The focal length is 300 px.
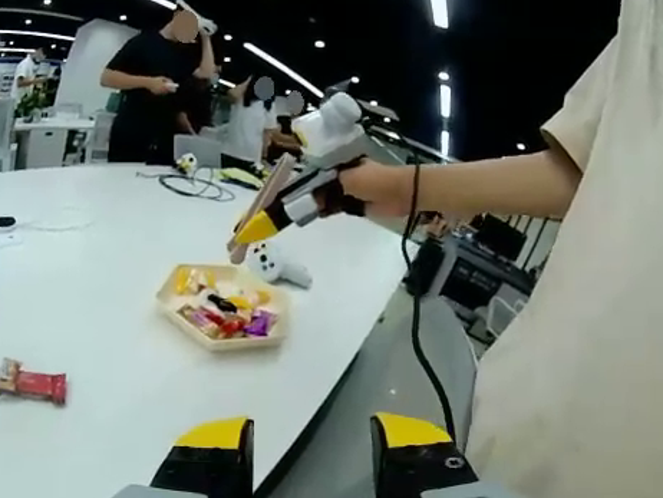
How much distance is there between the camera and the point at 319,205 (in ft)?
1.078

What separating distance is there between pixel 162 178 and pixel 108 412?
3.476 feet

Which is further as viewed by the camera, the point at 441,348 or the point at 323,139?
the point at 441,348

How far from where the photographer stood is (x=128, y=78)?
1.003 m

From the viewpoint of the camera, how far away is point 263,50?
4.310 meters

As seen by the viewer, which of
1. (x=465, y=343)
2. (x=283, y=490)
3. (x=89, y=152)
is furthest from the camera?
(x=89, y=152)

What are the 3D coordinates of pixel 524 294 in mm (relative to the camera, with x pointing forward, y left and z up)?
(2364, -1780, -374)

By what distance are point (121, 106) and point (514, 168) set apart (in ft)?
5.468

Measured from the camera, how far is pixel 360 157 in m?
0.339

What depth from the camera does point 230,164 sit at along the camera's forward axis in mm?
1953

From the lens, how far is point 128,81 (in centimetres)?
100.7

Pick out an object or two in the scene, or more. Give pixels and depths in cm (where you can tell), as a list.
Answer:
- white game controller [276, 264]: 59.9 cm
- red snack packet [27, 385]

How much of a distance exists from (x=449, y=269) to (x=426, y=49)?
284.5cm

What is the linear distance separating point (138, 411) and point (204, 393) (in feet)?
0.263

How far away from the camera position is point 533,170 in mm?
278

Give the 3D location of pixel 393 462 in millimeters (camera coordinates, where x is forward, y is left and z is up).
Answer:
(70, -19, -60)

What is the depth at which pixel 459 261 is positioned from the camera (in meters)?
2.788

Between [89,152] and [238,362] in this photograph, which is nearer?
[238,362]
